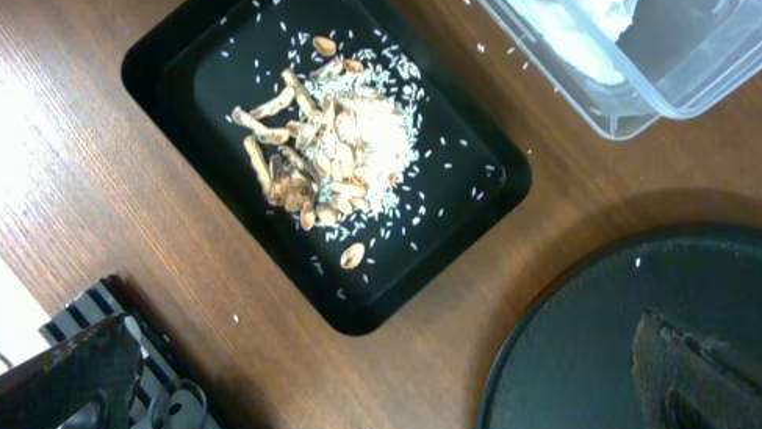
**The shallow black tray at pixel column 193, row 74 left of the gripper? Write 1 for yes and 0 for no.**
1

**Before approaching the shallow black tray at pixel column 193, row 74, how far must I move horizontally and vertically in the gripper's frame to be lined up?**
15.9 cm left, 4.5 cm down

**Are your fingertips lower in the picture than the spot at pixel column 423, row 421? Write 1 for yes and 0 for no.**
0

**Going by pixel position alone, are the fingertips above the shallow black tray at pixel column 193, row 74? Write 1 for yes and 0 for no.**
0

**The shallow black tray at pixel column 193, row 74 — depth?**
40.7 cm

